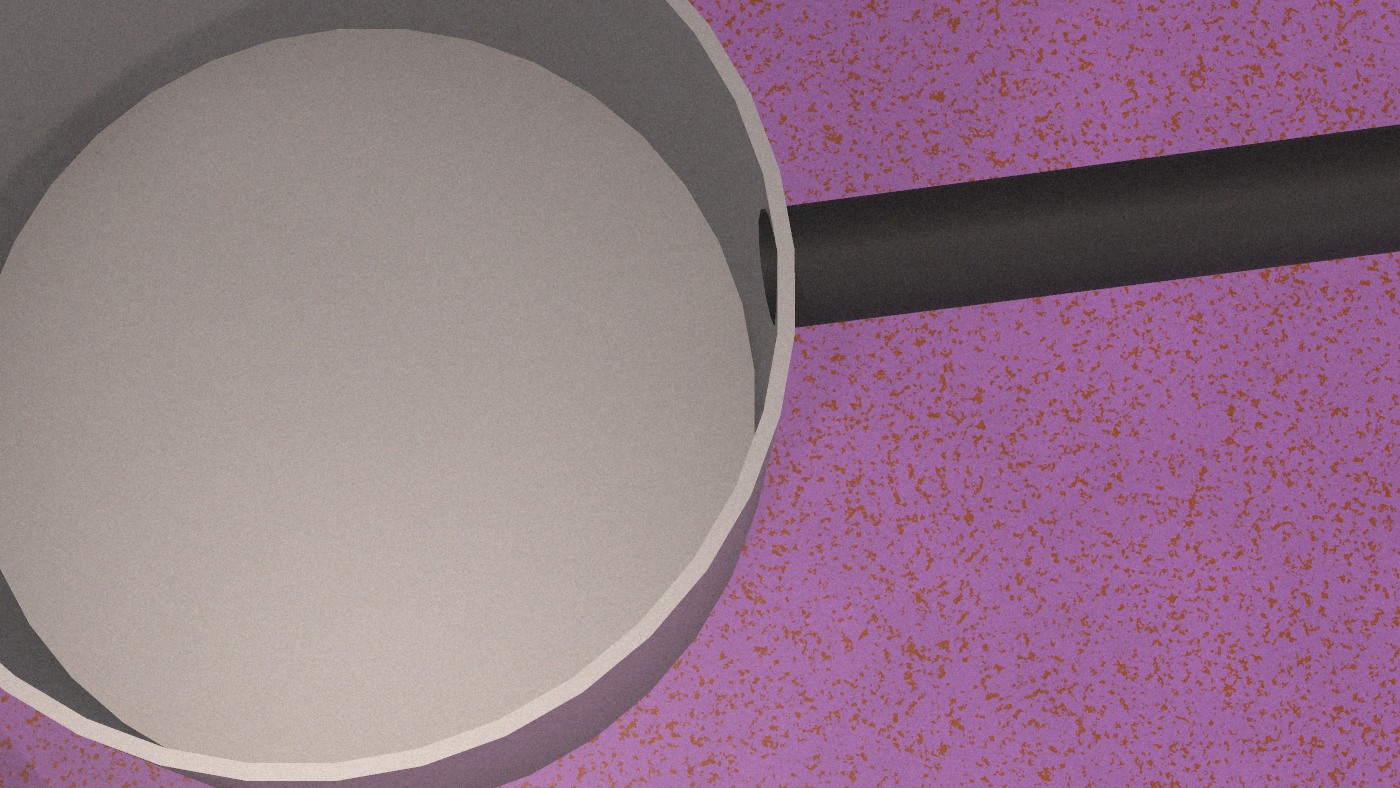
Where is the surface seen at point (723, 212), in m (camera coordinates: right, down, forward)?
(0.005, -0.036, 0.608)

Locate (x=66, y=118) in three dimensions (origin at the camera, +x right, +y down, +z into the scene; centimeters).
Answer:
(-12.7, -5.5, 61.7)

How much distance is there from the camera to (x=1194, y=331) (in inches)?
24.80

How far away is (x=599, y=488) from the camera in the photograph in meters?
0.619

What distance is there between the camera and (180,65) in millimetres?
632

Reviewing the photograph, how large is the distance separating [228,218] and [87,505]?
0.214ft

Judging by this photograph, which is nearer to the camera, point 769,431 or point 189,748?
point 769,431

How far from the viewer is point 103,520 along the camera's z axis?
61.8cm

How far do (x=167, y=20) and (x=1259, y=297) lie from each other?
228 millimetres

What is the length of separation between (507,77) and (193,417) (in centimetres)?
9.5

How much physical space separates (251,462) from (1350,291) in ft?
0.744

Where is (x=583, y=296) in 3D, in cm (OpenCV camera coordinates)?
(-2.4, -2.0, 62.7)

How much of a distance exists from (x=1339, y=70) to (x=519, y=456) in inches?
7.43

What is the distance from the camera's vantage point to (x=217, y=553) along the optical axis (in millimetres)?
616

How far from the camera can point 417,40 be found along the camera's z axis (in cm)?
63.9

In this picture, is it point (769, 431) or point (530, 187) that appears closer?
point (769, 431)

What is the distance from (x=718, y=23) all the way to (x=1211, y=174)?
0.494 feet

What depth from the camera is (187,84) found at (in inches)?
25.09

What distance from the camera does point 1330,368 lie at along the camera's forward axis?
0.628 meters

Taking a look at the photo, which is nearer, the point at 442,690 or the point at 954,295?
the point at 954,295

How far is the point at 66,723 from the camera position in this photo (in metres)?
0.518
